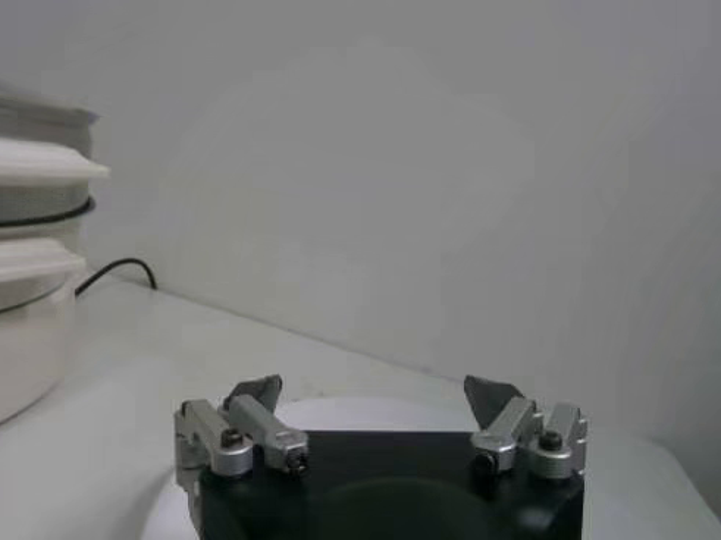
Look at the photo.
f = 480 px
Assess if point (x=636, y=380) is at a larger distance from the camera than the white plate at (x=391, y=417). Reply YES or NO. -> YES
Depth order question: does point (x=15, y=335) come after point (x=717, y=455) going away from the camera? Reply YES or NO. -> NO
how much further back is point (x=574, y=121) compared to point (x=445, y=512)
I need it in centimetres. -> 35.3 cm
